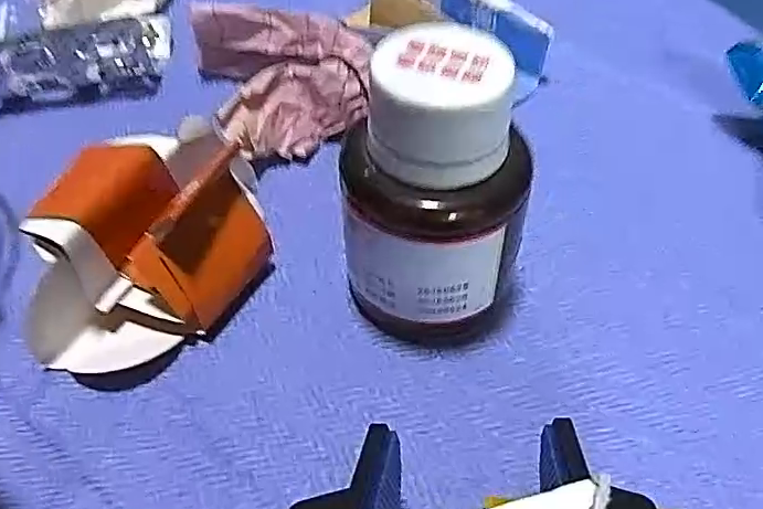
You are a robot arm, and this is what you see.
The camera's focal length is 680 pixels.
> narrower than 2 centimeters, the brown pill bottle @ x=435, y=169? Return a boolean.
false
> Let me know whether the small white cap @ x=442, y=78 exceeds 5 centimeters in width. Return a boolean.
false
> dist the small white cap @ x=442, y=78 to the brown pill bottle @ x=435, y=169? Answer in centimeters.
1.8 centimeters
